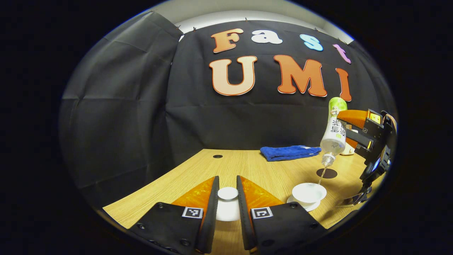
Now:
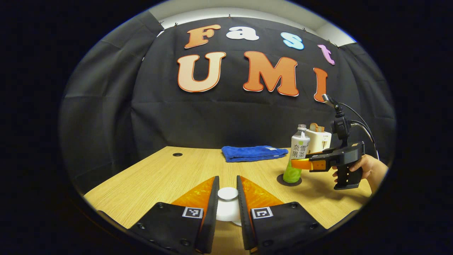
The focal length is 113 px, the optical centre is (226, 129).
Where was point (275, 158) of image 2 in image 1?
[310, 156]
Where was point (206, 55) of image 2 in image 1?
[237, 59]
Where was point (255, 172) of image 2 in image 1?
[296, 169]
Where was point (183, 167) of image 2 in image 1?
[228, 168]
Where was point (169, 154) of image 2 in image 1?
[209, 156]
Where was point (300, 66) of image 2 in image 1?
[325, 67]
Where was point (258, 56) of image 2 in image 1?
[287, 60]
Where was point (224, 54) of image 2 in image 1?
[255, 58]
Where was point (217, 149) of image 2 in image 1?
[255, 150]
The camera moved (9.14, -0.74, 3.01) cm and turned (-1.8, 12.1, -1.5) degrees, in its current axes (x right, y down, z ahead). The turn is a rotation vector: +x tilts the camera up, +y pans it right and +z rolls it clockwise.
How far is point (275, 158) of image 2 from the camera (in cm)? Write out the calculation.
Same point in image 1: (310, 156)
Lens distortion: too large to triangulate
Estimated depth ≈ 55.5 cm
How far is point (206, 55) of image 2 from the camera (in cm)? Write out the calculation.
Same point in image 1: (237, 59)
Lens distortion: too large to triangulate
Estimated depth ≈ 59.1 cm
